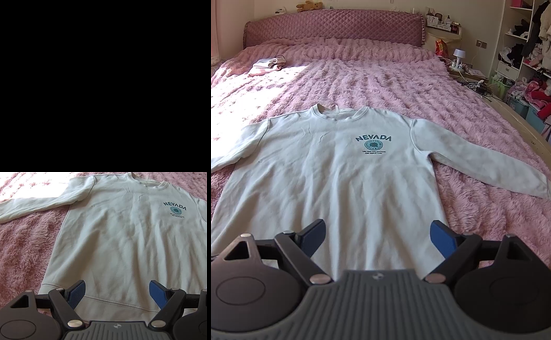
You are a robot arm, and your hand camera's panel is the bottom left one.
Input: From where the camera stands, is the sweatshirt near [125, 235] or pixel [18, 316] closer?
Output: Pixel [18, 316]
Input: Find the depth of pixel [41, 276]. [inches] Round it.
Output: 11 inches
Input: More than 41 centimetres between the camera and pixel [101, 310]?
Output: Nope
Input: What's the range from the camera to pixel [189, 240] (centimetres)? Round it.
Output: 37 centimetres
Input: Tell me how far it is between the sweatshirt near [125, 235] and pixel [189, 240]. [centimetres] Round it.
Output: 20 centimetres
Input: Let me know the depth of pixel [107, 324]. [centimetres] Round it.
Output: 6 centimetres
